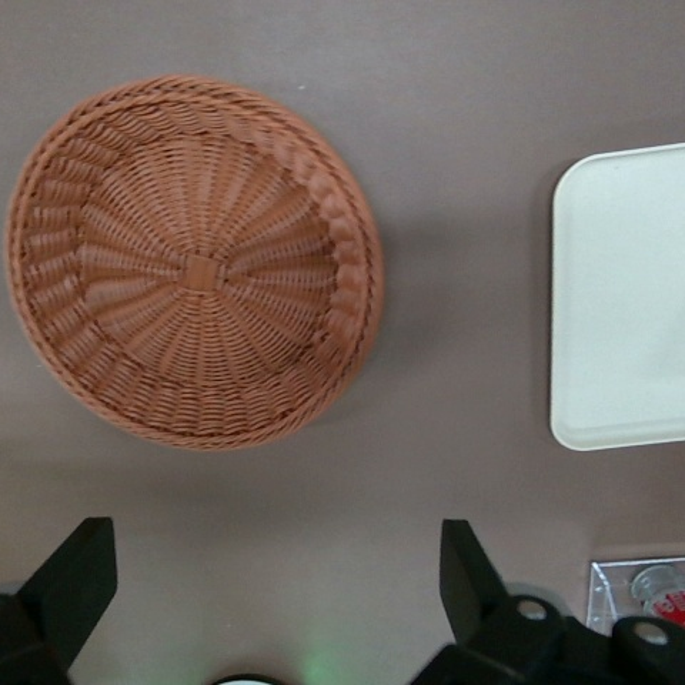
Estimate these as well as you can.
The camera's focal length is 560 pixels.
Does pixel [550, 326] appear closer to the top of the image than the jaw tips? yes
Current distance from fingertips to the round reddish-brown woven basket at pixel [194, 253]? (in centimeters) 33.6 centimetres
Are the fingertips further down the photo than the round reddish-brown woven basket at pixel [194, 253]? yes
